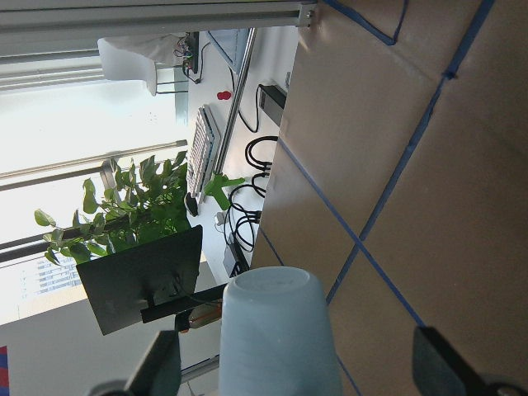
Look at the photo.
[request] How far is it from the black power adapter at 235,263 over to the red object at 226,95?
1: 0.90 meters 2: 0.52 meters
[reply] 2
